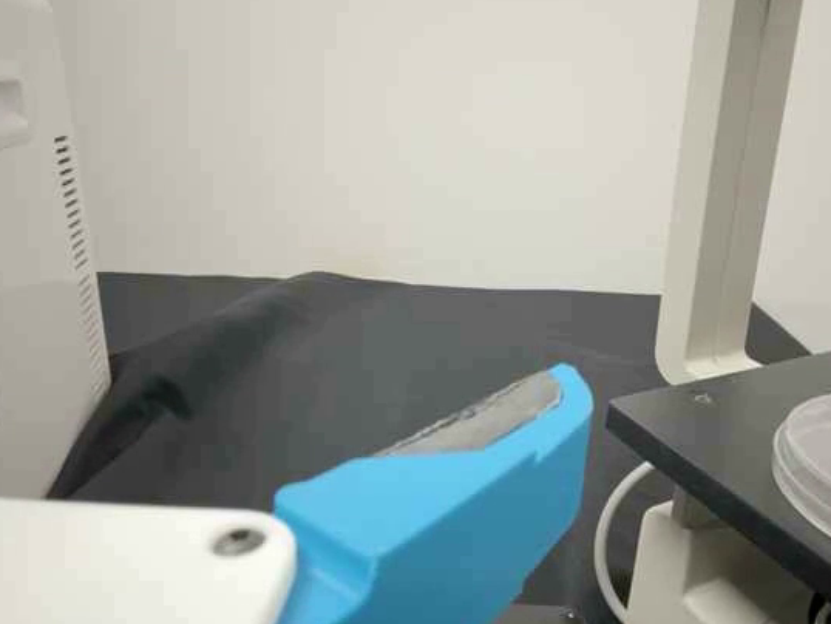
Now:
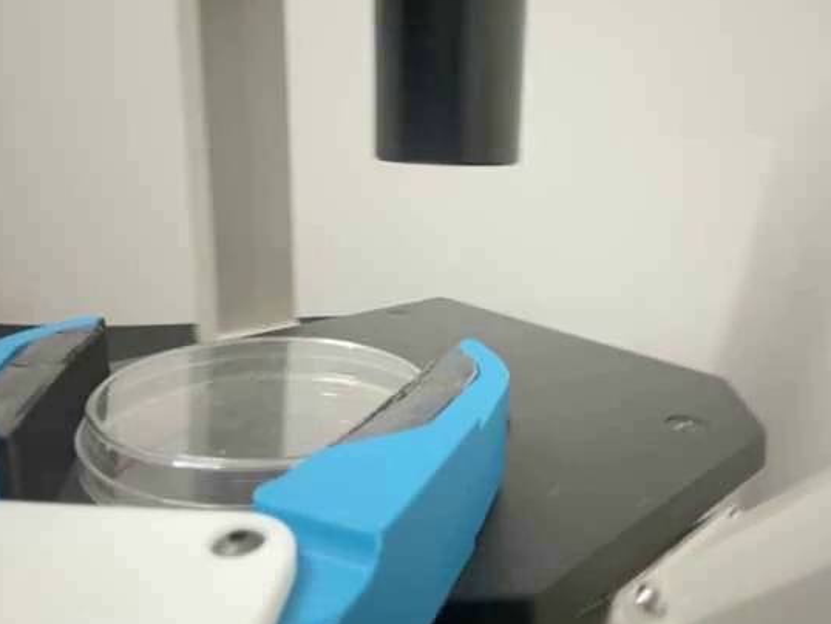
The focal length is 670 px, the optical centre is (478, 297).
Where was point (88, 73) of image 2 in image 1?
[460, 118]
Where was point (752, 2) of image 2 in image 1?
out of view
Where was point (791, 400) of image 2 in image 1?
out of view
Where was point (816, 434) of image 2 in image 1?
out of view
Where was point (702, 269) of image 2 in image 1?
out of view
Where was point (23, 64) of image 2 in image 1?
[412, 107]
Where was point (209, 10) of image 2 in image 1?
[731, 112]
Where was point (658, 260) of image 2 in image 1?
out of view
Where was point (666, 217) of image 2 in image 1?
out of view
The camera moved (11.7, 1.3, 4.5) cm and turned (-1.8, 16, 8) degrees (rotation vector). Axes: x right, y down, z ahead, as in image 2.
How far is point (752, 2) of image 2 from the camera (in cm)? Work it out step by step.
In image 1: out of view, so can't triangulate
Depth: about 40.7 cm
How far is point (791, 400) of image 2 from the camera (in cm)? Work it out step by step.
In image 1: out of view, so can't triangulate
Depth: about 43.6 cm
